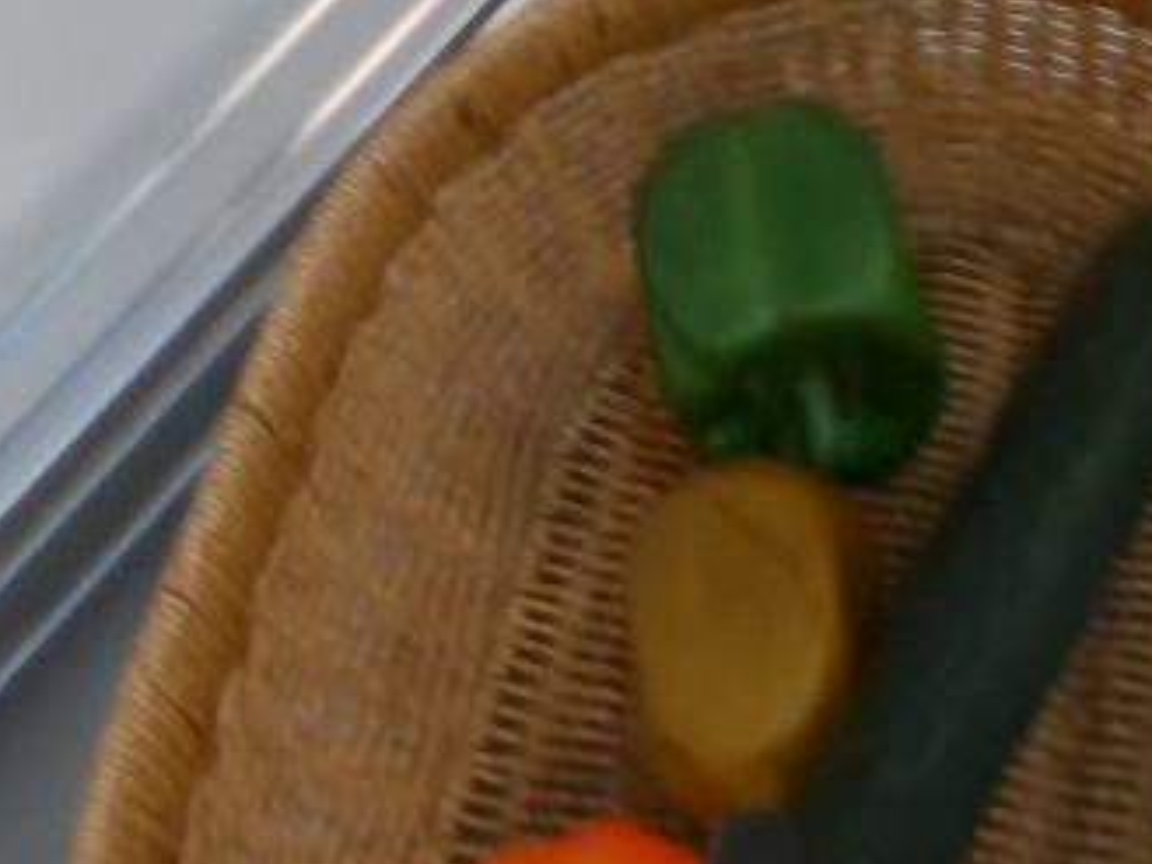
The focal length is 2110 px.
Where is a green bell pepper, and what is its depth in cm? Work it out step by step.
Position in the image: (796, 341)
Edge pixels: (750, 113), (822, 470)
Apparent span = sqrt((822 - 750)^2 + (470 - 113)^2) = 364 px
True span: about 8.5 cm
Distance = focal length * true span / apparent span = 2110 * 8.5 / 364 = 49.3 cm
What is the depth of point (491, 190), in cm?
52.0
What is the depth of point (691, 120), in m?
0.54
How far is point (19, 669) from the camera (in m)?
0.61
